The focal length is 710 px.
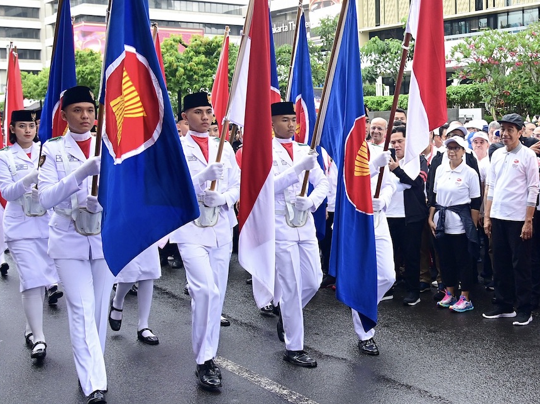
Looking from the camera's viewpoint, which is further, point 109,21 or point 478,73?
point 478,73

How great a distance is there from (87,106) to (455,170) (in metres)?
4.14

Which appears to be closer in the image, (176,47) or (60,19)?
(60,19)

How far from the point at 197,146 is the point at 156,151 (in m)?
1.10

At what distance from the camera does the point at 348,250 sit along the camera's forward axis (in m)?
6.18

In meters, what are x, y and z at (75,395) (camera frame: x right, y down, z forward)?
(-1.43, 1.42, 5.22)

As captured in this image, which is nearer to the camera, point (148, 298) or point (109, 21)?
point (109, 21)

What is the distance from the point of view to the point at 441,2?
20.6 ft

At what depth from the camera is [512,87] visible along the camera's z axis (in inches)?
1006

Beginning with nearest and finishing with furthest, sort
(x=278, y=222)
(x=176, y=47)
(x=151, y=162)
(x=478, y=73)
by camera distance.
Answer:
1. (x=151, y=162)
2. (x=278, y=222)
3. (x=478, y=73)
4. (x=176, y=47)

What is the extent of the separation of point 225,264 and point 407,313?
258 centimetres

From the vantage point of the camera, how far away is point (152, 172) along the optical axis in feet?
16.2

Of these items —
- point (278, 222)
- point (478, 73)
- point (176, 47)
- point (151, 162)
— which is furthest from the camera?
point (176, 47)

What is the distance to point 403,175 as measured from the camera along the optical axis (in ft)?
26.1

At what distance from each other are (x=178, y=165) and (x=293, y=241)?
1566mm

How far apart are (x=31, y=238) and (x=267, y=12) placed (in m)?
3.16

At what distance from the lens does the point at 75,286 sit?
511cm

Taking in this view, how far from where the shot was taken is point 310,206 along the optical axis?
242 inches

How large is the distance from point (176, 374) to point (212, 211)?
1.33 metres

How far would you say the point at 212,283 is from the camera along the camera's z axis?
552 centimetres

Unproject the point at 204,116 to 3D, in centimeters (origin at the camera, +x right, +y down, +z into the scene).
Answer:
(-55, -72, 600)

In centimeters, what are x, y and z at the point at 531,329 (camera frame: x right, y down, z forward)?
(251, 122, 681)

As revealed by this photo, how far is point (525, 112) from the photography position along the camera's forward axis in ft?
83.6
